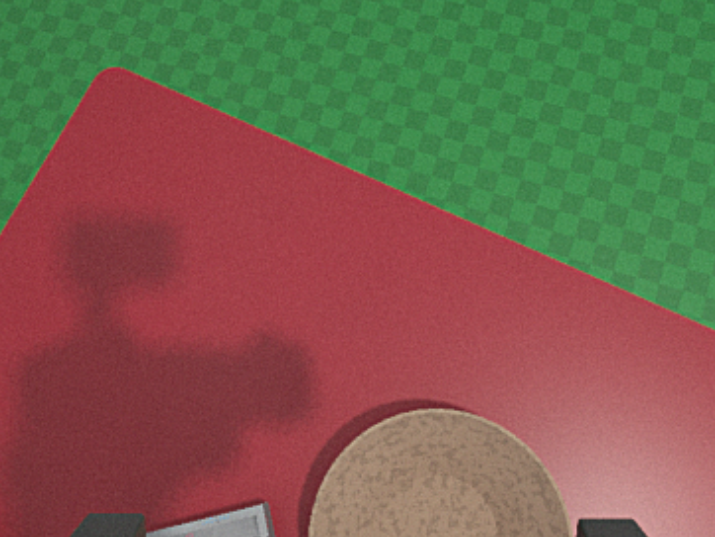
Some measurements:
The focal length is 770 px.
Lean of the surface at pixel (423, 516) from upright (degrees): 90
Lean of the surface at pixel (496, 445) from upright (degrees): 40
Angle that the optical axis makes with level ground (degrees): 76
